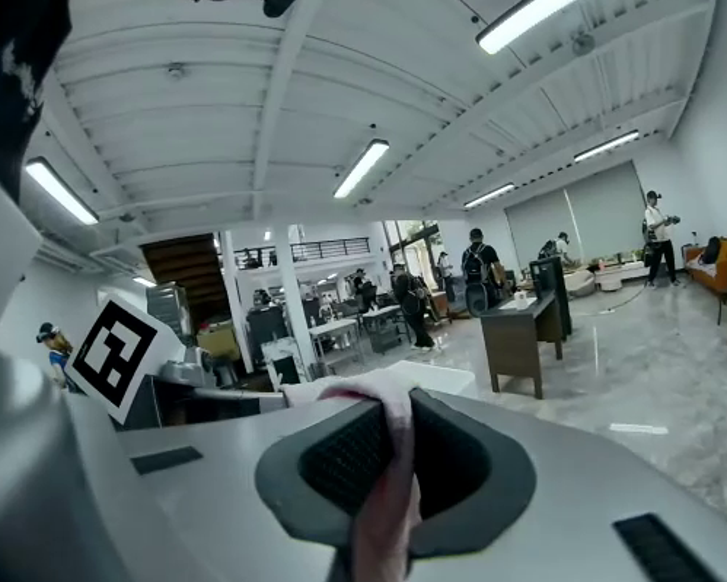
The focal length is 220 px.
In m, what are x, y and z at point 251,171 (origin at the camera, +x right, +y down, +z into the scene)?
(-1.437, -1.451, 2.473)

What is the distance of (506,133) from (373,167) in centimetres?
197.5

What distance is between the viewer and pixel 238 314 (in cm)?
365.4

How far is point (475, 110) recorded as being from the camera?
1.75 metres

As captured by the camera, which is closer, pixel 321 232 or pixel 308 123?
pixel 308 123

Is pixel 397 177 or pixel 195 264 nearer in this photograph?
pixel 397 177

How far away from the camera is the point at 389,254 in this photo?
15.779 feet

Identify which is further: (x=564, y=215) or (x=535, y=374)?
(x=564, y=215)

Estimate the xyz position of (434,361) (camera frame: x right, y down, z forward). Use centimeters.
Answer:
(95.8, 97.4, 286.6)

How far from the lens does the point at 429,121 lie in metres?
2.06

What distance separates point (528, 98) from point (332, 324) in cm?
421.5

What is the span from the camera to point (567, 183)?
9.967 feet

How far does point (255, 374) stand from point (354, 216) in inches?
126.66

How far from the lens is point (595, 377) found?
1.18m

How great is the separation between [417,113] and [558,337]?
2.80 metres

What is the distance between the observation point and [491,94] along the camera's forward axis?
1.53 metres

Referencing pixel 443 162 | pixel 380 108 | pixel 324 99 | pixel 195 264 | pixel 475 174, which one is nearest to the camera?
pixel 324 99

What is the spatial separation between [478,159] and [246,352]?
16.119 feet

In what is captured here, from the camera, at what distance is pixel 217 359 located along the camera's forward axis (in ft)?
9.12

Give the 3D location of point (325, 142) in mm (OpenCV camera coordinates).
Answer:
(-478, -1670, 2241)

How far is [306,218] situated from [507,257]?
4192mm

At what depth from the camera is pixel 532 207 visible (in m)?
3.72

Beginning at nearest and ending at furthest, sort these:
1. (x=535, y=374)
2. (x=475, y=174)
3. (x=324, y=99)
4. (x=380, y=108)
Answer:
(x=535, y=374) → (x=324, y=99) → (x=380, y=108) → (x=475, y=174)
